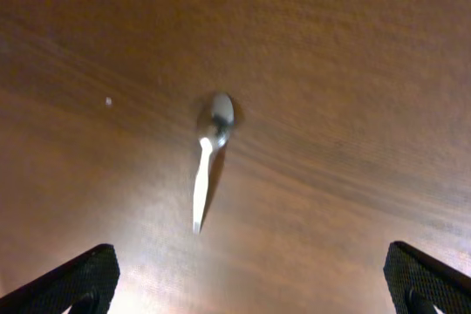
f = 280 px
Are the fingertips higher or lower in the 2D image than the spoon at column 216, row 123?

lower

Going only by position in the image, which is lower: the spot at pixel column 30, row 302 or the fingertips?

the spot at pixel column 30, row 302

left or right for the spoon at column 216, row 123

left

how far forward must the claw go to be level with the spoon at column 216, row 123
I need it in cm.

13.6

